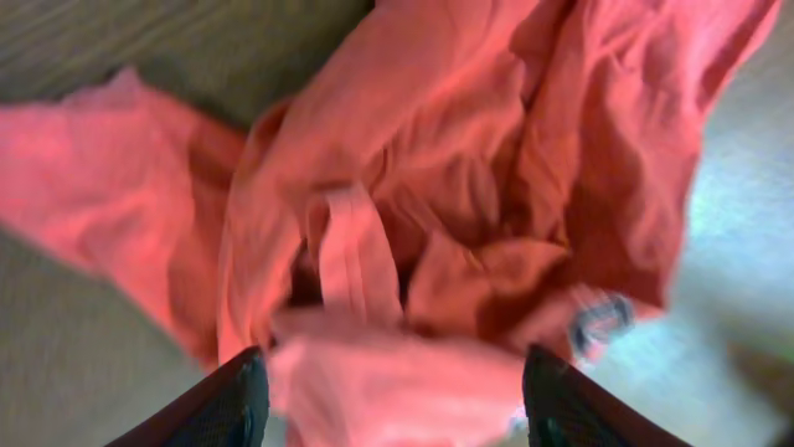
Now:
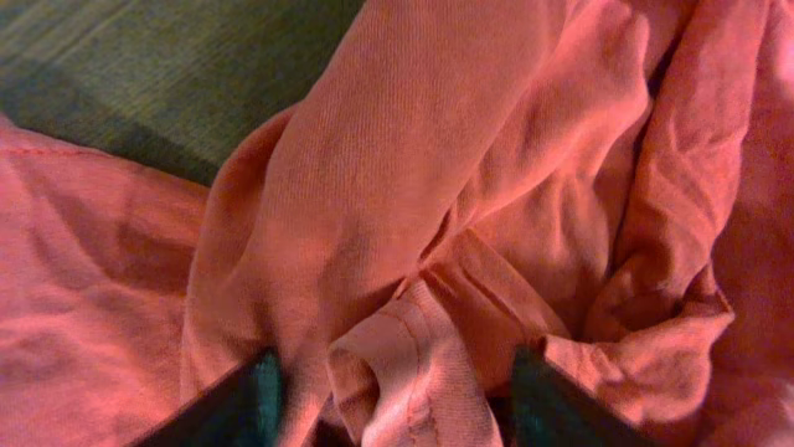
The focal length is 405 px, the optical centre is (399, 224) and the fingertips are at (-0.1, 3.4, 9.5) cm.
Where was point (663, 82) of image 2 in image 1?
[534, 102]
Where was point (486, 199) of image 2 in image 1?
[412, 156]
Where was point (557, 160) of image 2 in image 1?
[460, 143]
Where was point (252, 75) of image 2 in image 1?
[279, 74]
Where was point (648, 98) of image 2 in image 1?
[522, 111]
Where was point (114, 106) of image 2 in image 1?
[198, 83]
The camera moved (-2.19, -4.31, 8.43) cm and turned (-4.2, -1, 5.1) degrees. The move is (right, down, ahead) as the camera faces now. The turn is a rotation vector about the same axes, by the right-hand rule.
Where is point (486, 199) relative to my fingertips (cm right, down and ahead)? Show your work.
Same point in image 1: (412, 156)
Lens distortion: small
Without the rotation = (412, 156) rotated by (4.2, 1, -5.1) degrees = (412, 124)
Disparity in y = 124 - 199 = -75 px
Pixels from centre = 124 - 224 = -100 px
Depth = (focal length × move down - pixels from centre × move ahead) / disparity = (405 × (-4.31) - (-100) × 8.43) / (-75) = (-1745.55 - (-843)) / (-75) = -902.55 / (-75) = 12.0 cm
Right of the camera = (x - centre x) × depth / focal length = (486 - 399) × 12.0 / 405 = 2.6 cm
Down from the camera = (y - centre y) × depth / focal length = (199 - 224) × 12.0 / 405 = -0.7 cm
Offset = (right, down, depth) - fingertips = (2.6, -0.7, 12.0) - (-0.1, 3.4, 9.5) = (2.7, -4.1, 2.5) cm
Is that point where the fingertips would close? no
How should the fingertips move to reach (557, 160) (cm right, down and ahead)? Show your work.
Same point in image 1: (460, 143)
Lens distortion: small
Without the rotation = (460, 143) rotated by (4.2, 1, -5.1) degrees = (459, 106)
Disparity in x = 459 - 557 = -98 px
Pixels from centre = 459 - 399 = 60 px
Depth = (focal length × move right - pixels from centre × move ahead) / disparity = (405 × (-2.19) - 60 × 8.43) / (-98) = (-886.95 - 505.8) / (-98) = -1392.75 / (-98) = 14.2 cm
Right of the camera = (x - centre x) × depth / focal length = (557 - 399) × 14.2 / 405 = 5.5 cm
Down from the camera = (y - centre y) × depth / focal length = (160 - 224) × 14.2 / 405 = -2.2 cm
Offset = (right, down, depth) - fingertips = (5.5, -2.2, 14.2) - (-0.1, 3.4, 9.5) = (5.6, -5.6, 4.7) cm
Is that point where the fingertips would close? no
